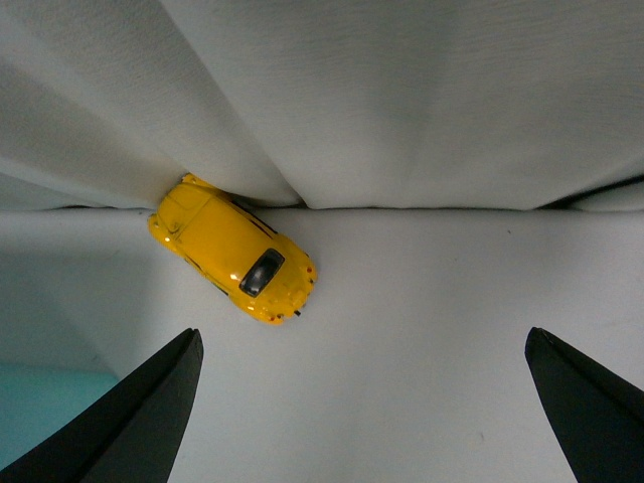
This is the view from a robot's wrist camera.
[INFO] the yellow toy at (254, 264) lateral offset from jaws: 1.7 in left
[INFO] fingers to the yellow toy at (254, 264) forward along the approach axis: 3.9 in
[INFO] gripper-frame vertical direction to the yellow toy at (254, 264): down
